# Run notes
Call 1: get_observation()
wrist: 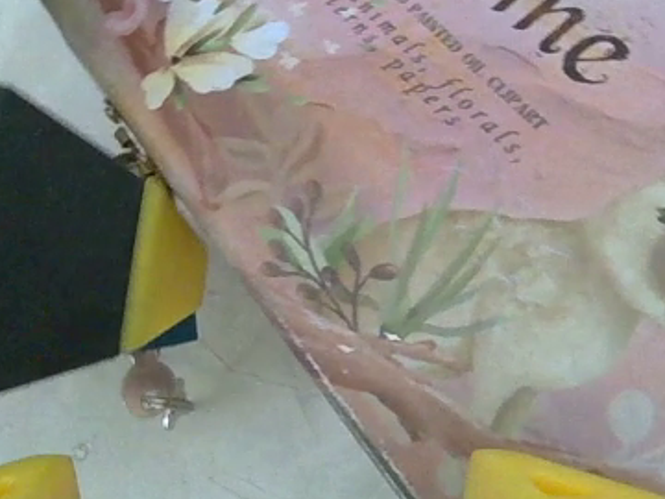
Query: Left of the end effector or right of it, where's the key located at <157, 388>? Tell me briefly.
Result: Left.
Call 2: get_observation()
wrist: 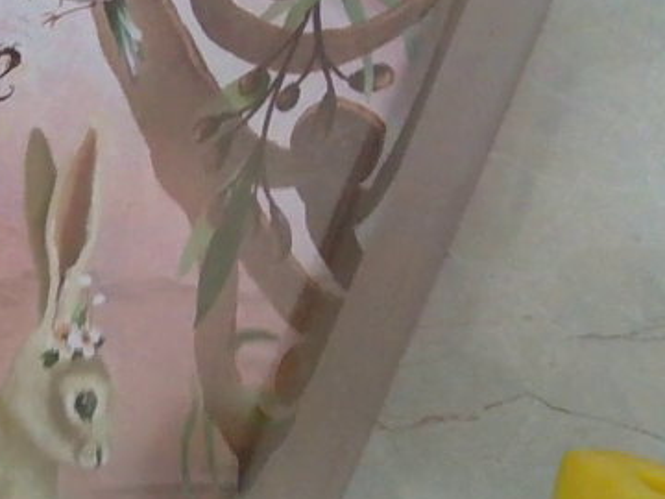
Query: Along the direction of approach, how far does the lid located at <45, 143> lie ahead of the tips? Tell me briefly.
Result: Close to 48 mm.
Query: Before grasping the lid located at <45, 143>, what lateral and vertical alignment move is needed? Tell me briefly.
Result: Approximately 38 mm to the left and 29 mm up.
